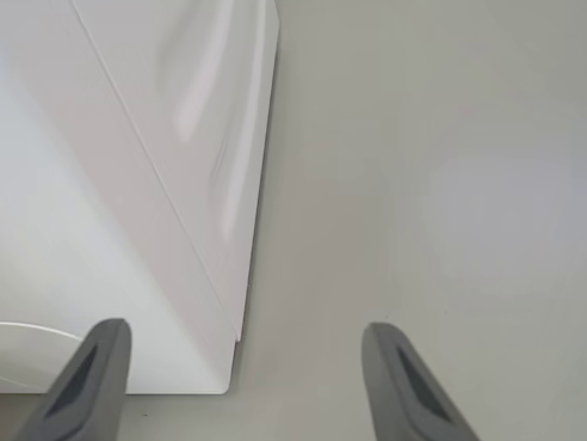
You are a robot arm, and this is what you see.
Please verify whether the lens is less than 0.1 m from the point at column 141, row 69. no
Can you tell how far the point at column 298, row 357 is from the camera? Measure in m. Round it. 0.40
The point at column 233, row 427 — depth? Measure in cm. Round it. 37
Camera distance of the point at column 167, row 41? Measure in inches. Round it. 12
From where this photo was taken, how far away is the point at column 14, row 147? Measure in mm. 189
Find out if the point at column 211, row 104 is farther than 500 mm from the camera no
